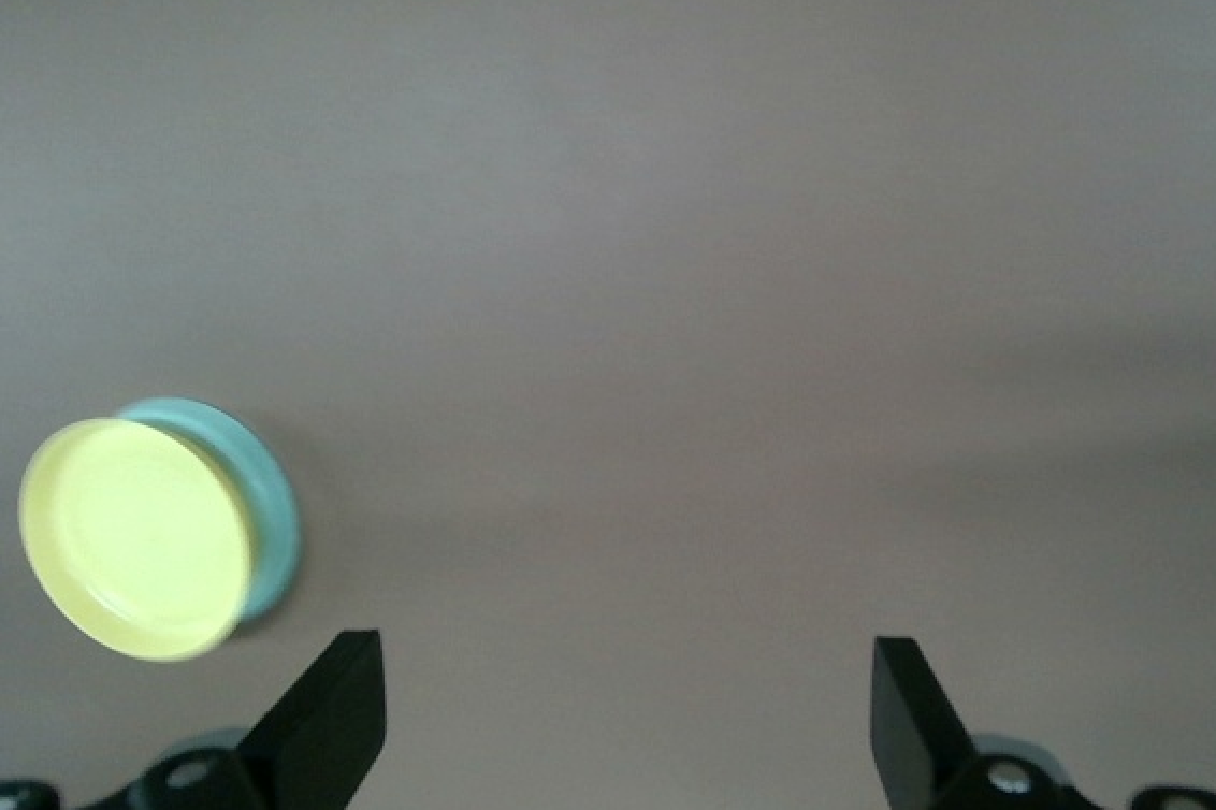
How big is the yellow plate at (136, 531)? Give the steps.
Real size ≈ 17.7 cm
Opposite edges: (25, 484), (246, 594)
Size in pixels = √((246 - 25)² + (594 - 484)²) = 247 px
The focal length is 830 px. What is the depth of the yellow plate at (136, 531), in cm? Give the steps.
Depth = focal length · real size / size in pixels = 830 · 17.7 / 247 = 59.5 cm
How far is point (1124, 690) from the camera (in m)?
0.535
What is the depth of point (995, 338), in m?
0.510
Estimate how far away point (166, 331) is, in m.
0.610
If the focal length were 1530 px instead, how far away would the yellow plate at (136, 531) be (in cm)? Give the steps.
Depth = focal length · real size / size in pixels = 1530 · 17.7 / 247 = 109.6 cm
